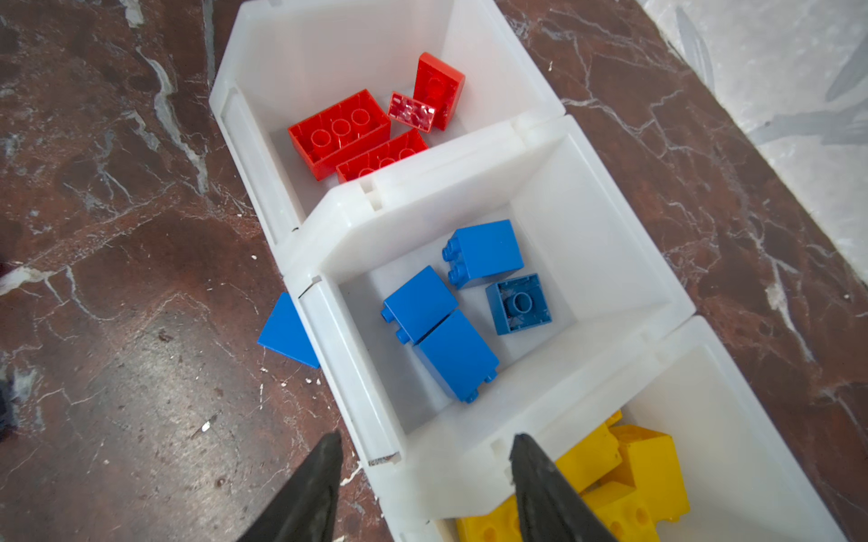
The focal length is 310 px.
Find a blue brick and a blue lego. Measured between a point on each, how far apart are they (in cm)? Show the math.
Blue brick: pixel (459, 360), depth ≈ 17.6 cm
Blue lego: pixel (423, 301), depth ≈ 19.7 cm
Offset across the image ≈ 3.6 cm
Depth offset = 19.7 - 17.6 = 2.1 cm
Straight-line distance = sqrt(offset across the image^2 + depth offset^2) = sqrt(3.6^2 + 2.1^2) = 4.2 cm
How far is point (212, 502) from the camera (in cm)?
16.8
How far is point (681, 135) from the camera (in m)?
0.301
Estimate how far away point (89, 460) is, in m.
0.164
